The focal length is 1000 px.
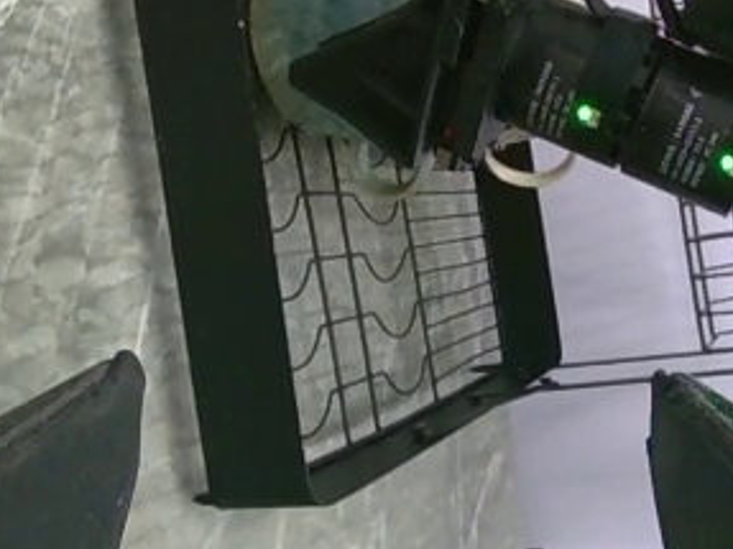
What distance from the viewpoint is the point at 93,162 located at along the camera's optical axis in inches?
16.95

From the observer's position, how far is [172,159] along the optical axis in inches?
16.76

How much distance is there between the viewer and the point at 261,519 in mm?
502

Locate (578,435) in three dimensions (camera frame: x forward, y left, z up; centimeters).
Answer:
(86.0, -18.5, -14.0)

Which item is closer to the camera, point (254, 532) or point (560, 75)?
point (560, 75)

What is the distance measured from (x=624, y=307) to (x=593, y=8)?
0.496 meters

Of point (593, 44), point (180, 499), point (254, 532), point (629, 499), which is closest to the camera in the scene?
point (593, 44)

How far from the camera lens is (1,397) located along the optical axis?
1.209ft

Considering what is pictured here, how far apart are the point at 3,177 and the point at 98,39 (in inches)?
3.56

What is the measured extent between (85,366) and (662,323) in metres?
0.557

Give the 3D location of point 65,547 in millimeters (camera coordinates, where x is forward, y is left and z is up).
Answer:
(123, 36, -33)

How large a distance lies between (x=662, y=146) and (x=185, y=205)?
0.196 metres

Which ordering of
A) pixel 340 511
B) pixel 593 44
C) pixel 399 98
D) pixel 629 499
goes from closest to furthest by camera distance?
pixel 593 44 < pixel 399 98 < pixel 340 511 < pixel 629 499

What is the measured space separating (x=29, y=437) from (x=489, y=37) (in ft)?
0.961

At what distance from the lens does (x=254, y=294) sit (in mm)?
414

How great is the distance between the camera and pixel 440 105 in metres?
0.400

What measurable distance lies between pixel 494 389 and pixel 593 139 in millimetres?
336

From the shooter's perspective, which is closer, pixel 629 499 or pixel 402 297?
pixel 402 297

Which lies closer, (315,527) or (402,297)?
(315,527)

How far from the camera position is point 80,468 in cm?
12.7

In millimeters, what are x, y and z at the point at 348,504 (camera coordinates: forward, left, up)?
(581, 10, -133)

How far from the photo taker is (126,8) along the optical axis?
464mm

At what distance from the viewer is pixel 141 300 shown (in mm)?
444
